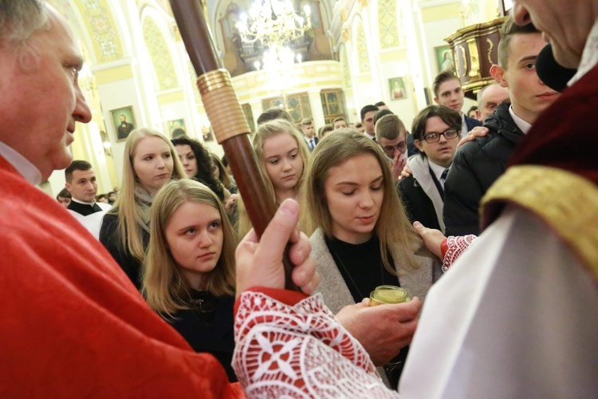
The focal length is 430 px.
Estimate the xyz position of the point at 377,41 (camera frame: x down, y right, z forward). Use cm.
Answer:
(-552, 274, 1495)

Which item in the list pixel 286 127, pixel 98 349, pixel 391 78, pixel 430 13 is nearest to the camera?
pixel 98 349

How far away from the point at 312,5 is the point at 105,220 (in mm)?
28012

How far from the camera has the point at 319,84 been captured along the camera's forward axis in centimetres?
2623

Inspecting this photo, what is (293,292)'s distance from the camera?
0.89 meters

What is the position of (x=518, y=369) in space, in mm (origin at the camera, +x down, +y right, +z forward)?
(191, 246, 480)

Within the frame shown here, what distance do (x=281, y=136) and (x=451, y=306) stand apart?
2.60m

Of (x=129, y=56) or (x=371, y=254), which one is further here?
(x=129, y=56)

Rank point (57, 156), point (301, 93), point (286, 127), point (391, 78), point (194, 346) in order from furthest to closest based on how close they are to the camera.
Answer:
point (301, 93)
point (391, 78)
point (286, 127)
point (194, 346)
point (57, 156)

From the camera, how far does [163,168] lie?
312cm

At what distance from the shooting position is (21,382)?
79cm

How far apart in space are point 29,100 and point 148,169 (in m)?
2.10

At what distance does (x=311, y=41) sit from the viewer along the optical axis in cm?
2770

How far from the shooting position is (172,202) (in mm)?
2277

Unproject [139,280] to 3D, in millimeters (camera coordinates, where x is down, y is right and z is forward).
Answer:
(487, -962, 2580)

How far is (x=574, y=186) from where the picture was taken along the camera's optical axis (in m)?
0.42

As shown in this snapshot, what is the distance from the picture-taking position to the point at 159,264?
2156 mm

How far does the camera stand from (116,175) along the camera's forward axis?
1189 centimetres

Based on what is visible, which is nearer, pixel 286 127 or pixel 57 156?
pixel 57 156

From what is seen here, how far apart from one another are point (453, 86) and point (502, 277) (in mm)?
4799

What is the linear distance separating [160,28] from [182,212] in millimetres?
15015

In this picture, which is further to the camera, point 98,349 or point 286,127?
point 286,127

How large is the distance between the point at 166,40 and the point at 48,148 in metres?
15.9
